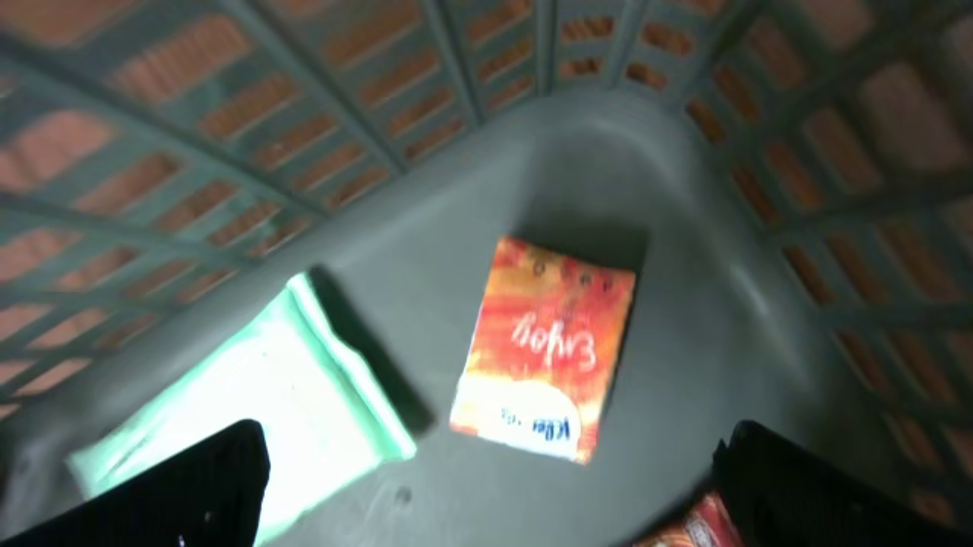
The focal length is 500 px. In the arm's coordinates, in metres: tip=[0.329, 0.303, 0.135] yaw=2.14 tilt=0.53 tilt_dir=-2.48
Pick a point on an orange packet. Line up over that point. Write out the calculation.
Orange packet: at (535, 380)
Where the gripper would land: (499, 383)
Gap right in the image ~ 0.013 m
Gap up in the image ~ 0.001 m
Image right, in the arm's axes = (cos(yaw), sin(yaw)) = (cos(2.14), sin(2.14)) = (-0.539, 0.842)
Image up, in the arm's axes = (-sin(yaw), cos(yaw)) = (-0.842, -0.539)
Move = gap right * image right + gap up * image up = 0.013 * (-0.539, 0.842) + 0.001 * (-0.842, -0.539) = (-0.008, 0.010) m
New position = tip + move = (0.329, 0.303) + (-0.008, 0.010) = (0.321, 0.313) m
Length of the move = sqrt((-0.008)**2 + 0.010**2) = 0.013 m
Lined up before the move (within 0.02 m)? 0.013 < 0.02, so yes
